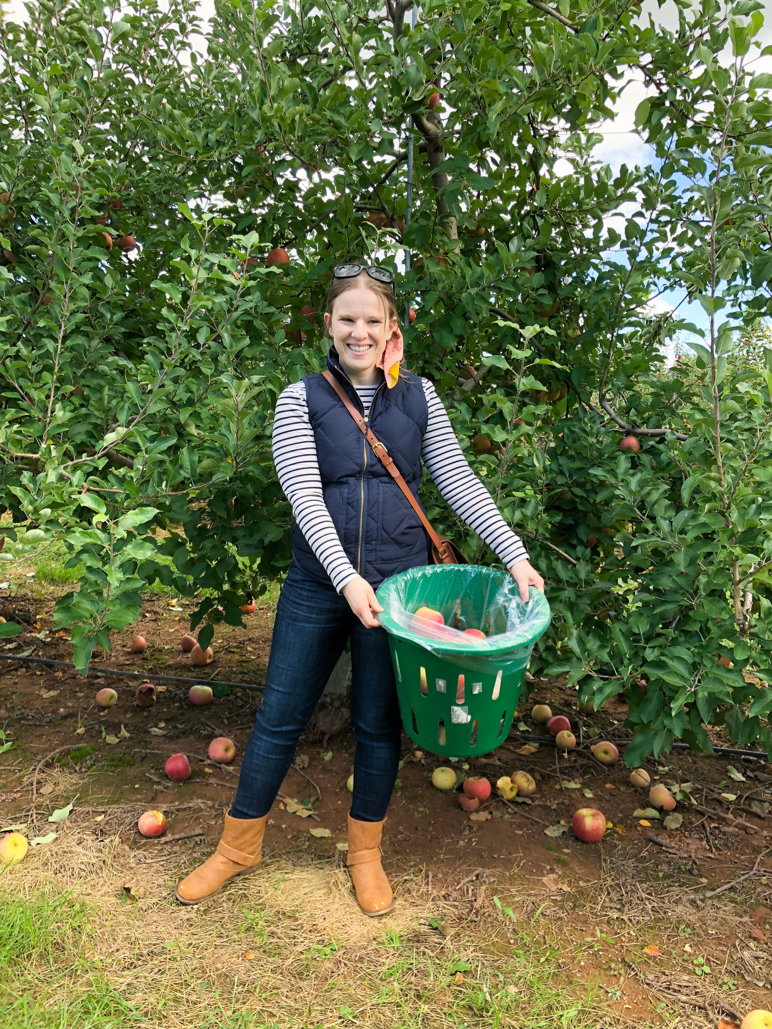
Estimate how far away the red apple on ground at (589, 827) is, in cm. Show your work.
Edge pixels: (589, 808), (589, 842)
Physical size ≈ 11.1 cm
Size in pixels = 842 − 808 = 34 px
Focal length ≈ 730 px
Distance = focal length × physical size / size in pixels = 730 × 11.1 / 34 = 238.3 cm
